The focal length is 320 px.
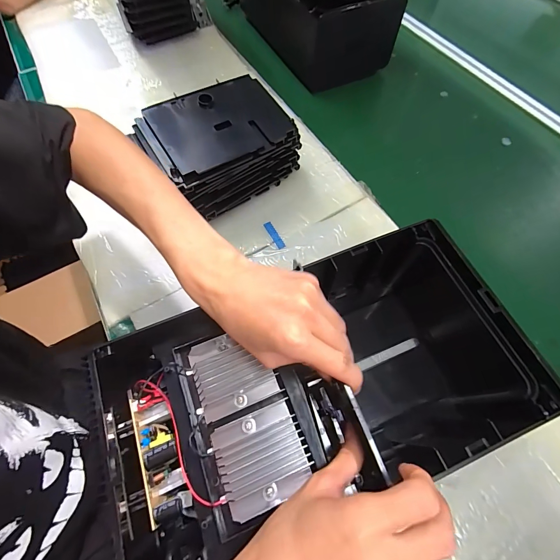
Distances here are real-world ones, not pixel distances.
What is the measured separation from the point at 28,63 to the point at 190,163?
2.128 ft

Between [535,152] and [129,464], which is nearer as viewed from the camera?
[129,464]

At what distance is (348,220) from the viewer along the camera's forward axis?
488 millimetres

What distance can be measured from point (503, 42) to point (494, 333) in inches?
47.27

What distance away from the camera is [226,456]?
28.1 cm

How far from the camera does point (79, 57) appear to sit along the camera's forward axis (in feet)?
2.33

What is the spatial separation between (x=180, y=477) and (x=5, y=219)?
261 millimetres

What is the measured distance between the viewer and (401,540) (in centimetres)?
19.0

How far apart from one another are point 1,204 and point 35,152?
49 millimetres

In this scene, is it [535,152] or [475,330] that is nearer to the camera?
[475,330]

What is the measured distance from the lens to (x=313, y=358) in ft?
0.72

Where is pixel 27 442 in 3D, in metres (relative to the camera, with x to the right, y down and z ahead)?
(-0.189, 0.120, 0.246)

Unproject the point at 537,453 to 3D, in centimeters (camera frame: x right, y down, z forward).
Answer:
(27.6, 18.4, 36.0)

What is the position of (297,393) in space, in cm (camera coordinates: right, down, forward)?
(1.4, 9.3, 27.5)

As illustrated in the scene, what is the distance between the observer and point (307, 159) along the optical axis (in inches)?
20.77

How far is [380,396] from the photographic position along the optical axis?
38.2 cm

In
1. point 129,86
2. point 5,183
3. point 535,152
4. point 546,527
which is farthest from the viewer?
point 129,86

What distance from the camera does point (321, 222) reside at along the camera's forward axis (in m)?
0.48

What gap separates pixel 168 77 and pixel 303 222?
0.52m

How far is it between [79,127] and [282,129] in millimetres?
234

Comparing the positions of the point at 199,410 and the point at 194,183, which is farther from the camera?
the point at 194,183

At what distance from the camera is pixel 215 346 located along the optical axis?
31.4cm

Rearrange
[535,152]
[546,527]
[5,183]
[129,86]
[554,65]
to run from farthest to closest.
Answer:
1. [554,65]
2. [129,86]
3. [535,152]
4. [546,527]
5. [5,183]
